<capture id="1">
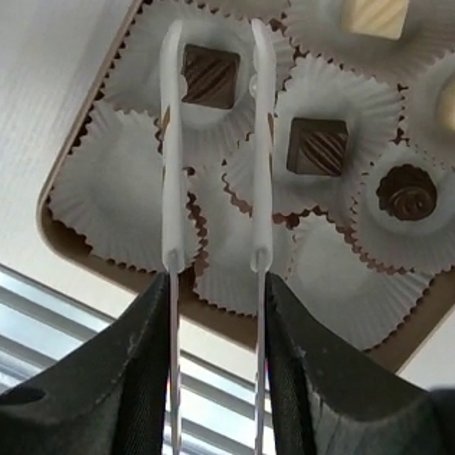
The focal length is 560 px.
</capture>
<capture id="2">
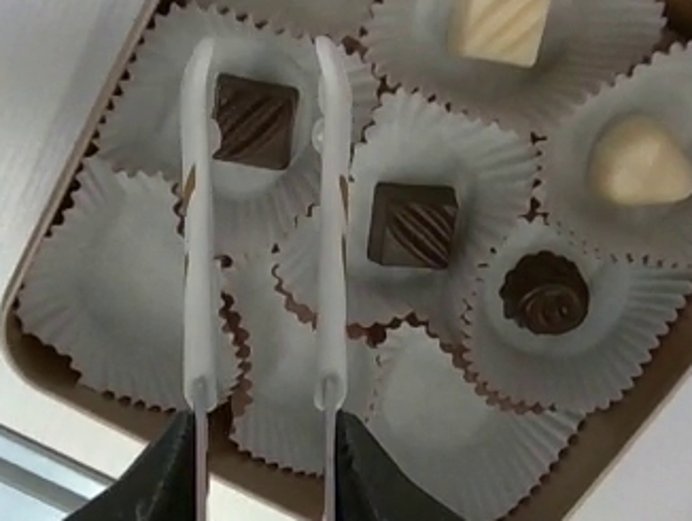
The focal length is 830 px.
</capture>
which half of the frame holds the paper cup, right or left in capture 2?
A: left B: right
A
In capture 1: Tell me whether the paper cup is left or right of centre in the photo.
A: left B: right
A
